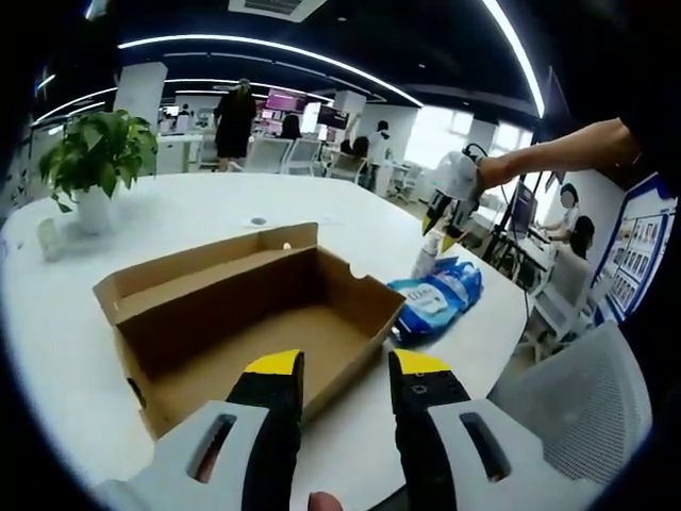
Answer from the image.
Query: Is the spot at pixel x=389, y=432 less than 42 centimetres out from the lens? True or false?
Result: true
Query: how far apart the spot at pixel x=386, y=270 and the spot at pixel x=239, y=350
I need it in centimeters.
Result: 34.9
Query: Which is the more faraway one, the spot at pixel x=325, y=75 or the spot at pixel x=270, y=129?
Result: spot at pixel x=325, y=75
Query: What's the 3D distance the spot at pixel x=492, y=143 to the spot at pixel x=325, y=75 (centimeters)?
Result: 426.7
Query: So how far away from us is the spot at pixel x=192, y=373 in this picture (centimeters)?
Result: 17.9
Query: Which is at a greater distance from the camera, the spot at pixel x=386, y=270 or the spot at pixel x=492, y=143?
Result: spot at pixel x=492, y=143
Query: What is the Euclidean distance between the spot at pixel x=389, y=432 and the spot at pixel x=192, y=373 (centimeters)?
Result: 23.0
Query: Where along the depth axis is the spot at pixel x=239, y=350, counting from the camera (centimeters)?
Result: 23.2
